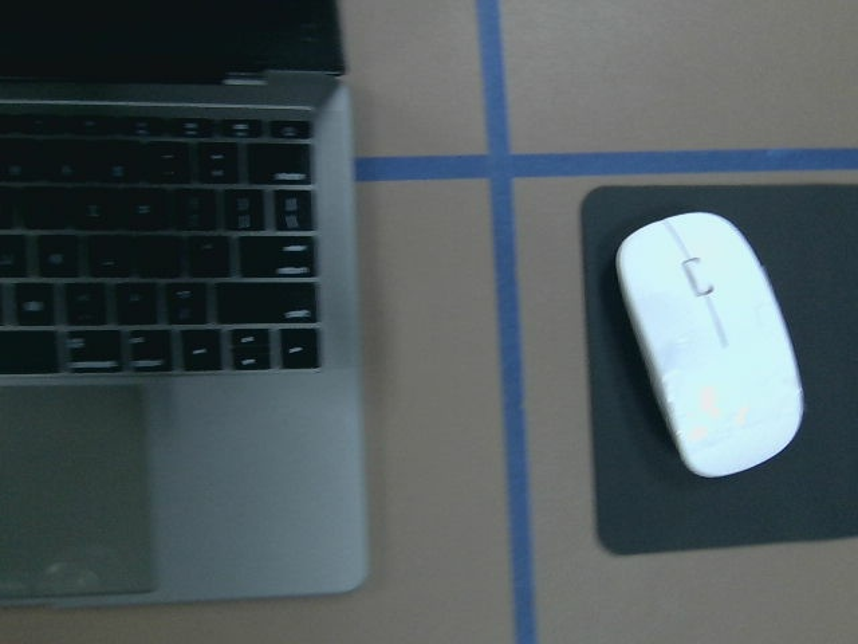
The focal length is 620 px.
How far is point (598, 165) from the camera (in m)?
0.272
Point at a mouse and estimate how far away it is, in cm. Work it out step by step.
Location: (695, 287)
Edges: (672, 216), (755, 465)
Size in the image = √((755 - 672)² + (465 - 216)²) = 262 px
Physical size ≈ 11.2 cm
Distance = focal length × physical size / size in the image = 620 × 11.2 / 262 = 26.5 cm
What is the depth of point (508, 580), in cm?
27.4
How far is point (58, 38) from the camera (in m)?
0.214
